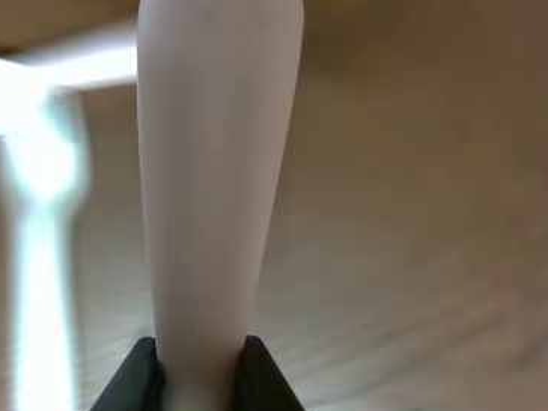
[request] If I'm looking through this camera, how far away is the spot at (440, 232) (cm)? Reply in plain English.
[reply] The estimated depth of the spot at (440, 232) from the camera is 22.1 cm.
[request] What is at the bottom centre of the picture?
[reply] It is the pair of black gripper tips, holding a pale object.
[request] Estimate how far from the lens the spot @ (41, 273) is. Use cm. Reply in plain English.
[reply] The distance from the camera to the spot @ (41, 273) is 20.6 cm.
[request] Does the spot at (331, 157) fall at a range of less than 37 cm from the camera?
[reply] yes
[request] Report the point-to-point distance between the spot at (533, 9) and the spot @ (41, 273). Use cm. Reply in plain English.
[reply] The spot at (533, 9) and the spot @ (41, 273) are 23.1 cm apart.
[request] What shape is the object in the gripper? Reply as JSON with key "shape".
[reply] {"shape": "long and tapered"}
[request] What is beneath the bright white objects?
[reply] A brown surface
